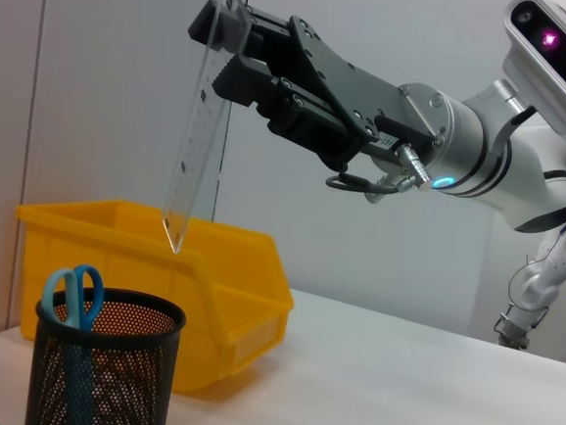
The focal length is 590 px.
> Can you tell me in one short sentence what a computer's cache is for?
A cache keeps often-used data close at hand so it can be fetched faster.
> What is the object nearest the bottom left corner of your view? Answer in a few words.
A black mesh pen holder
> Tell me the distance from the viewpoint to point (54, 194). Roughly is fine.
23 inches.
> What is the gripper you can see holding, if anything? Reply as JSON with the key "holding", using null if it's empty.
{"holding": "clear plastic strip"}
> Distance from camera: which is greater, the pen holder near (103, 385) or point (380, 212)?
Point (380, 212).
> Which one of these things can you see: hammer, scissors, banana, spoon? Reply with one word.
Scissors
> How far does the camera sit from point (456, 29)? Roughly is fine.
32 inches.
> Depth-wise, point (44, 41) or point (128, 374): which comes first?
Point (128, 374).
